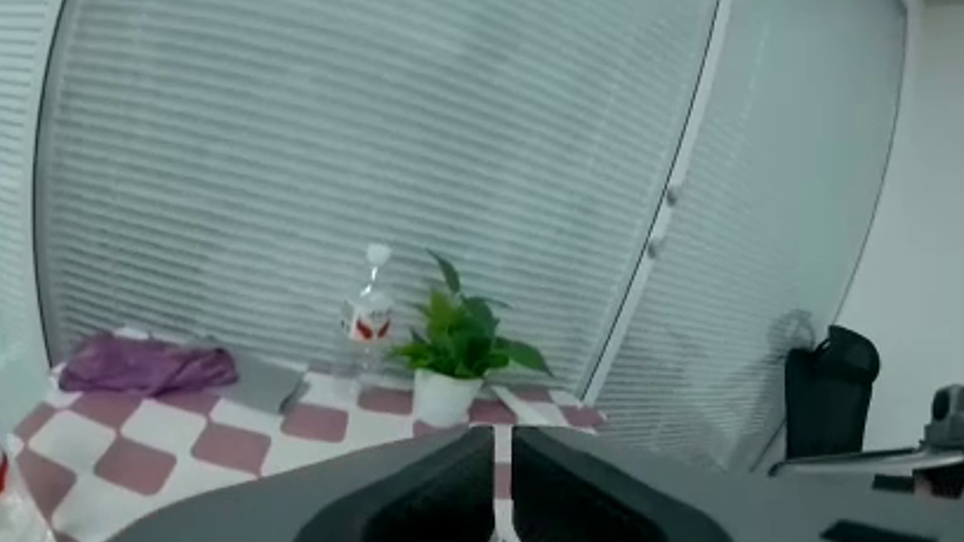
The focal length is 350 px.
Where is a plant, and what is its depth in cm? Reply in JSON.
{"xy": [458, 345], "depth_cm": 45.7}
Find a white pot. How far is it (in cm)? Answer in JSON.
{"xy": [441, 399], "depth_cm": 46.9}
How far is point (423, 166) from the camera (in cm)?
52.7
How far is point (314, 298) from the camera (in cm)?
53.1
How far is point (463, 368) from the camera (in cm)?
45.9
